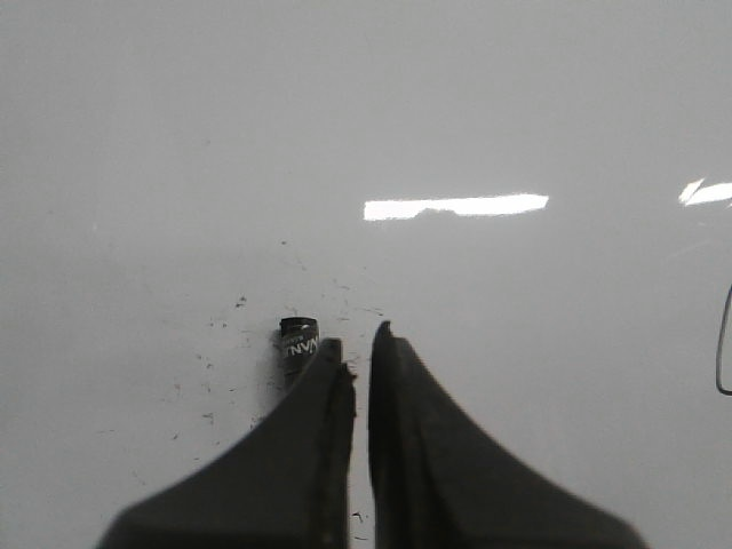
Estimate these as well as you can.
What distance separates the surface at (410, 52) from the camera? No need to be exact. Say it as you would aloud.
thirty-two centimetres

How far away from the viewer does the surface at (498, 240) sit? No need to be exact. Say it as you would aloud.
thirty-three centimetres

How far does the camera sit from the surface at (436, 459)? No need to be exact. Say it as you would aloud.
seven centimetres

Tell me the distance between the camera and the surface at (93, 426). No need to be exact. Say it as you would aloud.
thirty-two centimetres

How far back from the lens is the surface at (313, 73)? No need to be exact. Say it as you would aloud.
thirty-two centimetres

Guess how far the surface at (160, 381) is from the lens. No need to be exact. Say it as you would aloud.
thirty-two centimetres

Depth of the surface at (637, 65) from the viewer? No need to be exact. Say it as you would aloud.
thirty-three centimetres

